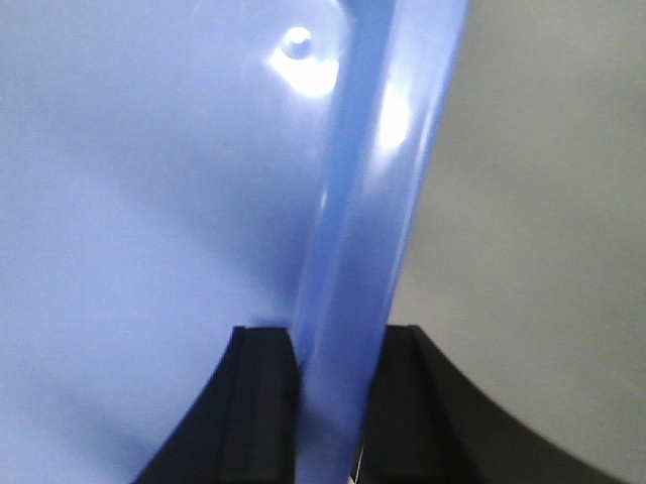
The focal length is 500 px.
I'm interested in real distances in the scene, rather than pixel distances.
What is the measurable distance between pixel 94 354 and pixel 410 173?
11.9 cm

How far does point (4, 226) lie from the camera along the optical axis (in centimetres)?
15.0

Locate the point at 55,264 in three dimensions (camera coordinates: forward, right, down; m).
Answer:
(0.154, -0.082, 0.012)

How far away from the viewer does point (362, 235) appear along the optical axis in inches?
4.20

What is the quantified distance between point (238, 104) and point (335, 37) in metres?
0.032

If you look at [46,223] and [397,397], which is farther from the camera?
[46,223]

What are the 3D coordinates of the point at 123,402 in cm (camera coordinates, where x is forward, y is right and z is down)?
(16.4, -6.5, 5.8)

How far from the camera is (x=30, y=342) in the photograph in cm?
16.0

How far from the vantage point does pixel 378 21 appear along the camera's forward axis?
0.118 m

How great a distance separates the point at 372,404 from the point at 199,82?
9.8cm

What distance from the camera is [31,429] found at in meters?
0.168

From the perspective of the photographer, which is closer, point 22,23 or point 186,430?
point 186,430

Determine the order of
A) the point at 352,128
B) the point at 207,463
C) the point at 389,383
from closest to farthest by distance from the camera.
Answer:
the point at 207,463, the point at 389,383, the point at 352,128

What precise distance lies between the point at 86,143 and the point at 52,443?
10.3cm

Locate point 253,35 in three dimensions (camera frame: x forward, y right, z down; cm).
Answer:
(13.6, -1.9, -5.1)

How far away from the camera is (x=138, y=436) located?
167mm

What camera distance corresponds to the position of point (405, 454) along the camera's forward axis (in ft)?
0.246

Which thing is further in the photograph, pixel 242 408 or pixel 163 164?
pixel 163 164

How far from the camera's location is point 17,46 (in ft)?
0.460

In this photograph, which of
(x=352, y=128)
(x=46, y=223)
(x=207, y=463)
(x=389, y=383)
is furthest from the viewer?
(x=46, y=223)

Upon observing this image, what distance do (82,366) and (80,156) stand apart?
67 millimetres

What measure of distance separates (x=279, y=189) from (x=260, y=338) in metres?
0.055

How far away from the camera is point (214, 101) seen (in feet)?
0.463
